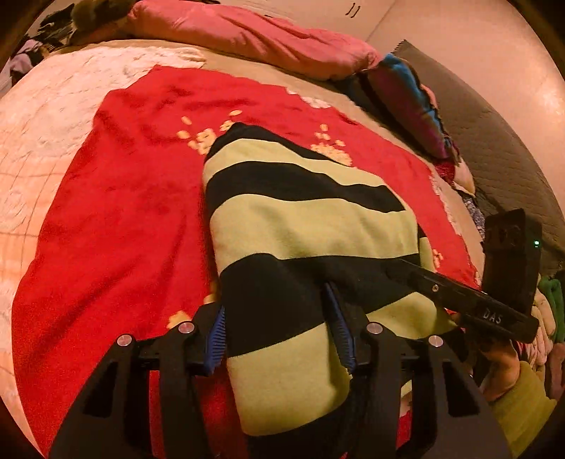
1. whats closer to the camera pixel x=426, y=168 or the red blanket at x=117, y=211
red blanket at x=117, y=211
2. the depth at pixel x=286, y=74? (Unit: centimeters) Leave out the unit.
56.0
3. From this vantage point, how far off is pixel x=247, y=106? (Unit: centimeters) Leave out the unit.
31.3
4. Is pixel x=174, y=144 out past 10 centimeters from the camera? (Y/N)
Y
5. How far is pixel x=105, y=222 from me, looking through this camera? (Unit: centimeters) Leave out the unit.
14.5
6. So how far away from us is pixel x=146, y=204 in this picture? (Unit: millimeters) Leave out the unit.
172
